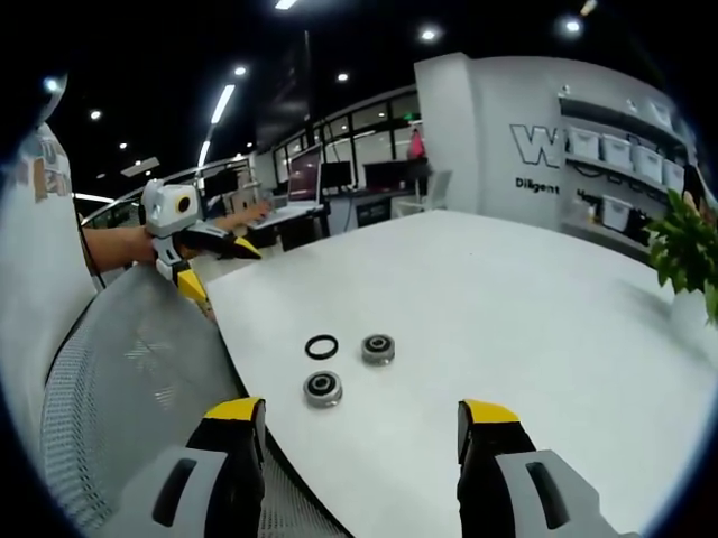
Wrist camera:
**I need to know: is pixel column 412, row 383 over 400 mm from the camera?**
No

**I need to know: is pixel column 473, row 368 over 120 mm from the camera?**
Yes

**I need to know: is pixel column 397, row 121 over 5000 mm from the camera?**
No

